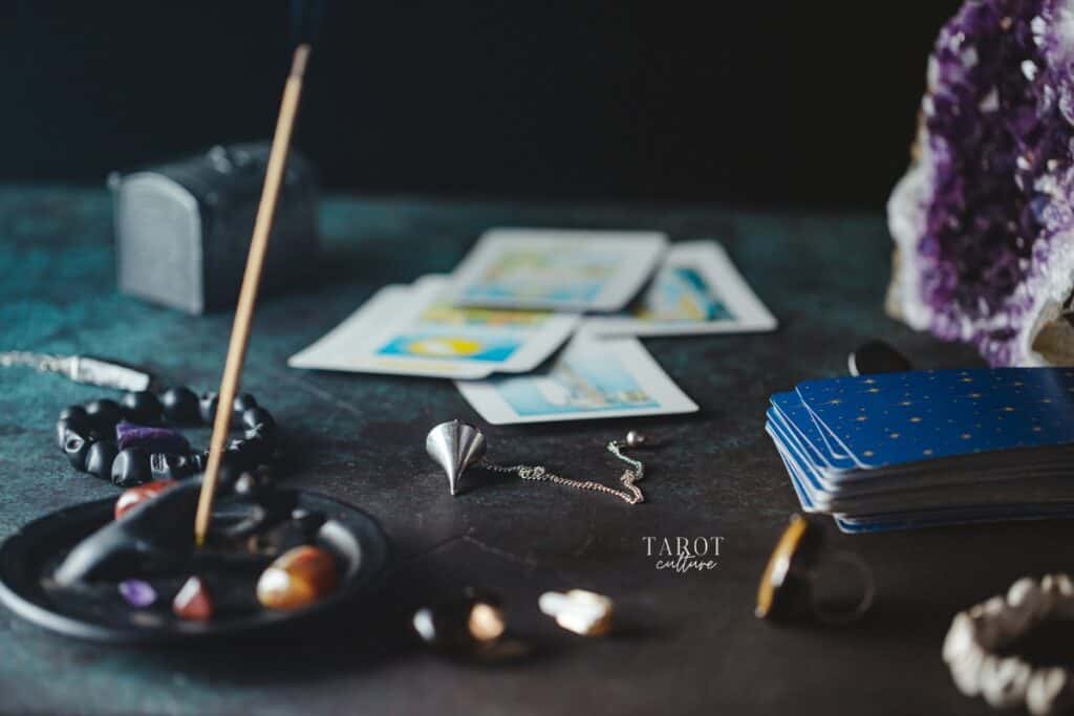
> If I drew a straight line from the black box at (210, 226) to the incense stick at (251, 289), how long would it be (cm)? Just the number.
27.7
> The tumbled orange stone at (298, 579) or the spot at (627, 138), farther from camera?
spot at (627, 138)
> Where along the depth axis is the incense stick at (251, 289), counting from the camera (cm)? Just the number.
58.6
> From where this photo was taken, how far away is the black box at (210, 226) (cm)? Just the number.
85.5
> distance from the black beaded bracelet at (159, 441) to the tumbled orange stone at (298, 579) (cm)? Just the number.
13.5
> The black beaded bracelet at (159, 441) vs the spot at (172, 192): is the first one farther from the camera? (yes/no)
no
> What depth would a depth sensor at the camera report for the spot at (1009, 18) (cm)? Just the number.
75.8
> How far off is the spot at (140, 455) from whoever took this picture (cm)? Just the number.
67.2
